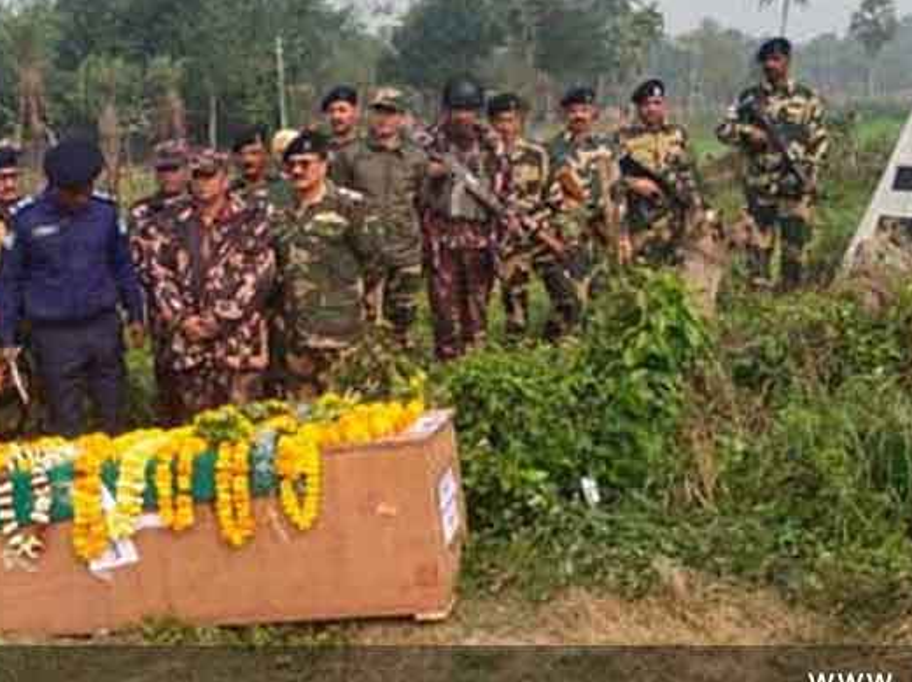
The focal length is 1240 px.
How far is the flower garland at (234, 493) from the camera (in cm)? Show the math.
Endpoints: (230, 440), (236, 545)
Real size ≈ 35.9 cm
Size in pixels = √((236 − 230)² + (545 − 440)²) = 105 px
Depth = focal length × real size ÷ size in pixels = 1240 × 35.9 ÷ 105 = 424.0 cm
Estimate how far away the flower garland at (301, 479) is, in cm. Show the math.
Endpoints: (300, 430), (299, 530)
Real size ≈ 33.7 cm
Size in pixels = √((300 − 299)² + (530 − 430)²) = 100 px
Depth = focal length × real size ÷ size in pixels = 1240 × 33.7 ÷ 100 = 417.9 cm
